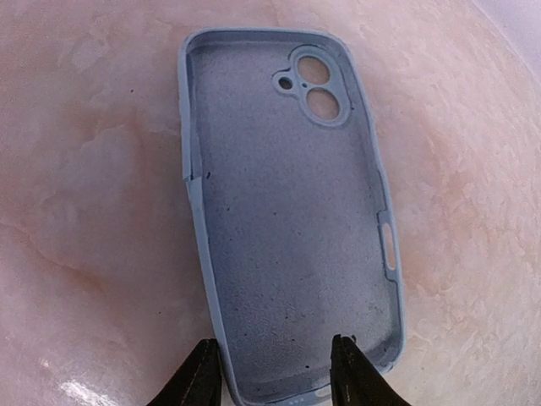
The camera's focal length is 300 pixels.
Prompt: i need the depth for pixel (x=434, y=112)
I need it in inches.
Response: 5.8

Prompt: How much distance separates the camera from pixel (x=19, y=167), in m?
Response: 0.086

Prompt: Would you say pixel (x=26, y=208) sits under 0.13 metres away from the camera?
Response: yes

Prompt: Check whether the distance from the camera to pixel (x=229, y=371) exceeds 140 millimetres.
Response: no

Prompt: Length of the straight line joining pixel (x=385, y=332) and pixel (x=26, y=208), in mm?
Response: 156

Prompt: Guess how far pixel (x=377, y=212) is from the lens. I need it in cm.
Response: 12.6

